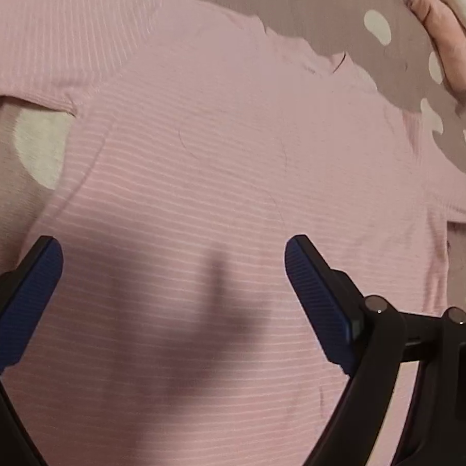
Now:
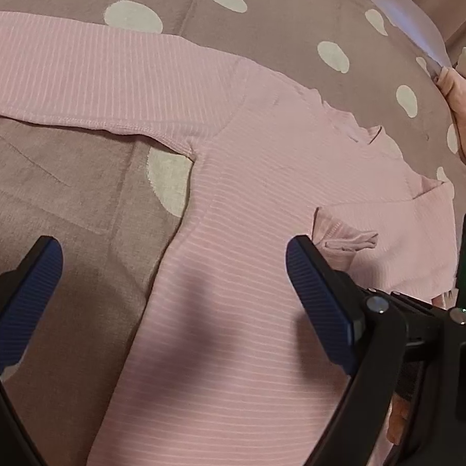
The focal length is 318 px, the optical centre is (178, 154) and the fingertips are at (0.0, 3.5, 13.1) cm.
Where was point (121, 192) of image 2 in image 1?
out of view
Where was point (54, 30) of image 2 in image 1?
out of view
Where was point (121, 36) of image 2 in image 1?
out of view
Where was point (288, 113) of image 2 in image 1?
[216, 44]
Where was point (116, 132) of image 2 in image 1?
out of view
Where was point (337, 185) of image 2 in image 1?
[289, 125]
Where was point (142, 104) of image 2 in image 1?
[15, 60]
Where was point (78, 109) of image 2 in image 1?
out of view
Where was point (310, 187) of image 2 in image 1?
[249, 131]
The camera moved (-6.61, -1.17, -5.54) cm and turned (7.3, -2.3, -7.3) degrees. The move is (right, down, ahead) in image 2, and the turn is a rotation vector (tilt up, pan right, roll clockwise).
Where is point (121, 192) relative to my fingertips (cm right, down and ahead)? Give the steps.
Match in image 1: out of view, so can't triangulate
Depth by eye ≈ 21.2 cm
Right of the camera = (x − centre x) × depth ÷ focal length = (121 − 178) × 21.2 ÷ 318 = -3.8 cm
Down from the camera = (y − centre y) × depth ÷ focal length = (192 − 154) × 21.2 ÷ 318 = 2.5 cm
Offset = (right, down, depth) − fingertips = (-3.8, 2.5, 21.2) − (0.0, 3.5, 13.1) = (-3.8, -1.0, 8.1) cm
Would the fingertips close on that exact spot? no
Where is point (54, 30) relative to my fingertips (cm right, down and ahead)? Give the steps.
Match in image 1: out of view, so can't triangulate
Depth by eye ≈ 27.3 cm
Right of the camera ≈ -11.9 cm
Down from the camera ≈ -12.0 cm
Offset = (right, down, depth) − fingertips = (-11.9, -12.0, 27.3) − (0.0, 3.5, 13.1) = (-11.9, -15.5, 14.2) cm
Would the fingertips close on that exact spot? no
